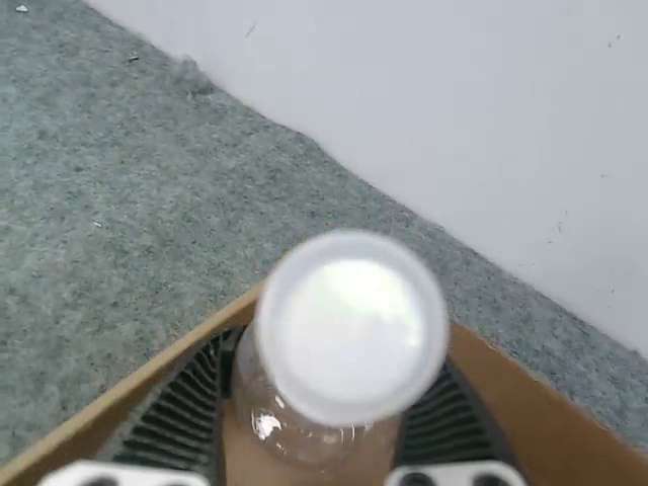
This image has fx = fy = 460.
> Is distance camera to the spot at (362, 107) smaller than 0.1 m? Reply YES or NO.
NO
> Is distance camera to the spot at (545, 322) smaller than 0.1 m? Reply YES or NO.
NO
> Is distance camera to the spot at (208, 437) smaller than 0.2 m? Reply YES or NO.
YES
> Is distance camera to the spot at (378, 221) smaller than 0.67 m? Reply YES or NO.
YES
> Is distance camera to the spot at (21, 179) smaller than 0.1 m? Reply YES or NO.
NO
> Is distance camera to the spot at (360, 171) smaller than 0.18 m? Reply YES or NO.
NO
